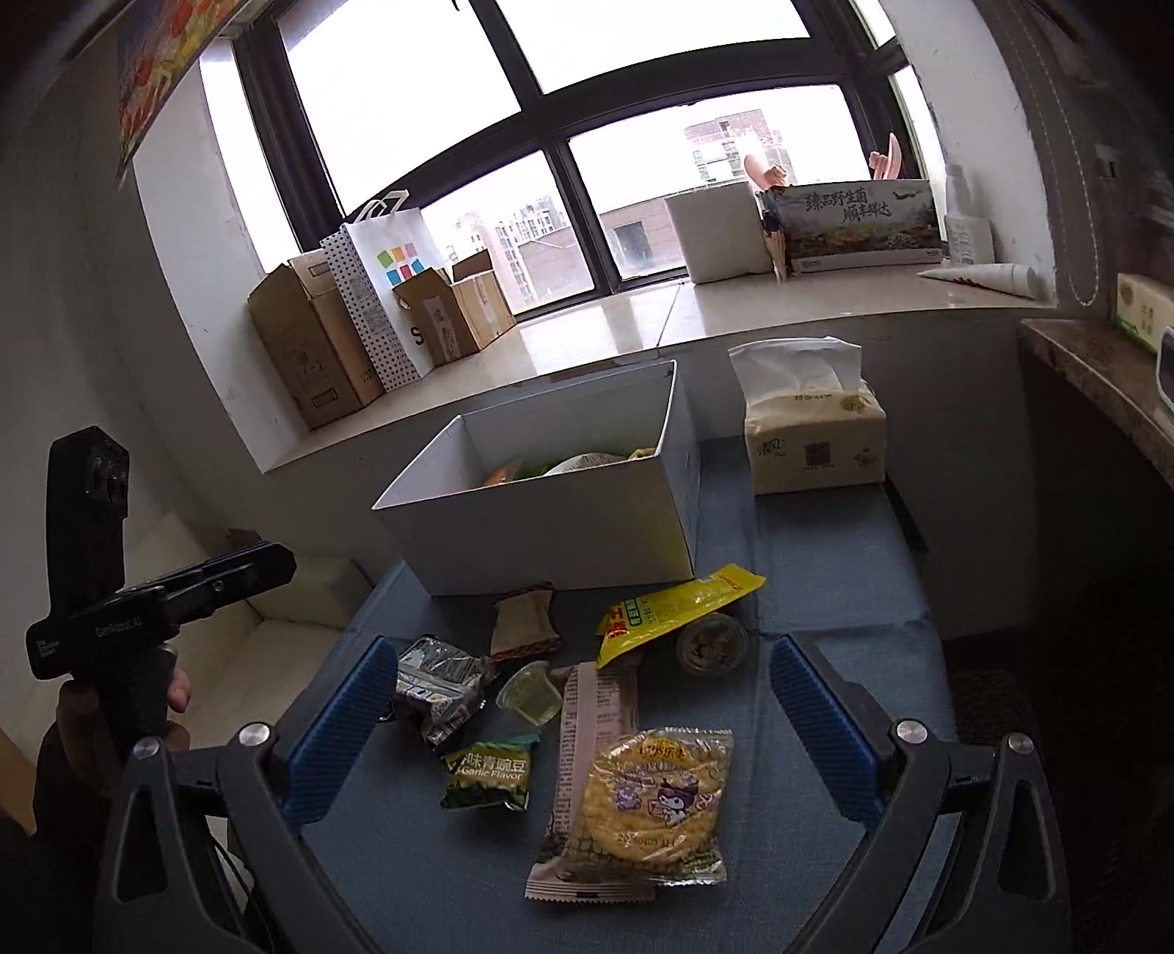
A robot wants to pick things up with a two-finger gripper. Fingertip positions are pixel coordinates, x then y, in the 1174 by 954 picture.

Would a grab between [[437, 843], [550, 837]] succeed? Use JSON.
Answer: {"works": false, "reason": "misses"}

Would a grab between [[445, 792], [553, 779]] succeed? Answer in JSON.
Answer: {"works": true}

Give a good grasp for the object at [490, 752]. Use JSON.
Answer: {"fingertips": [[445, 815], [552, 748]]}

